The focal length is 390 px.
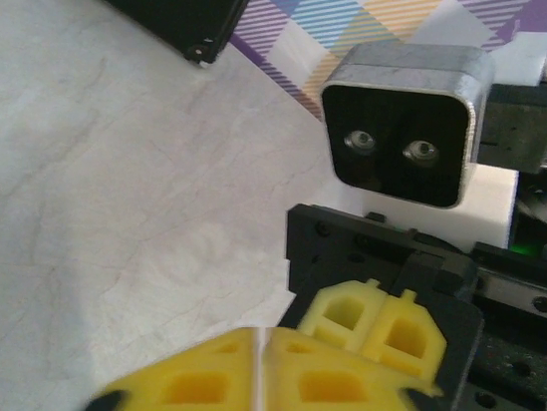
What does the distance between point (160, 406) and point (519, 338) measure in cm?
11.8

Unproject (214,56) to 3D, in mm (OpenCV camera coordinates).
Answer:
(-86, -218, 567)

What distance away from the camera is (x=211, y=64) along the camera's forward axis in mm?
610

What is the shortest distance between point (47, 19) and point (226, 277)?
400 mm

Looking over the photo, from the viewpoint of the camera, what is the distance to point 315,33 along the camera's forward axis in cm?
67.0

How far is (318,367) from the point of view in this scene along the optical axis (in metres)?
0.071

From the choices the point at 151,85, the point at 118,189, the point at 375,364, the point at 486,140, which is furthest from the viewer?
the point at 151,85

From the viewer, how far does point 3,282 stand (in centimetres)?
30.3

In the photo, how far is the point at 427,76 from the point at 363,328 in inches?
2.75

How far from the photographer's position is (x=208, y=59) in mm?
567

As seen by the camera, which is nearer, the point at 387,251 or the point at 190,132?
the point at 387,251

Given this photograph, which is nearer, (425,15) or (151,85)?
(151,85)

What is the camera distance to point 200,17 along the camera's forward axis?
0.525 metres

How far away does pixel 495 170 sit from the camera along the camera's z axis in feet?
0.387

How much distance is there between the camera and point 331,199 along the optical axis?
1.903ft

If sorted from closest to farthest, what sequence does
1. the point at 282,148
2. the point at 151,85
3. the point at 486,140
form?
1. the point at 486,140
2. the point at 151,85
3. the point at 282,148

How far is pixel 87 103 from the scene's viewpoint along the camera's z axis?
0.441m

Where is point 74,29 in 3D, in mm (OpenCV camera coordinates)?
(-261, -230, 496)

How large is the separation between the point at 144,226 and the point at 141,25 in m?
0.346

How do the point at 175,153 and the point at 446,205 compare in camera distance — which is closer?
the point at 446,205

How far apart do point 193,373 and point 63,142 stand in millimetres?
400

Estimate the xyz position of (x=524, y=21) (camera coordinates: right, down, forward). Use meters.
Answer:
(0.345, -0.253, 0.541)

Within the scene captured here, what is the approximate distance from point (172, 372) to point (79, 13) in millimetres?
590
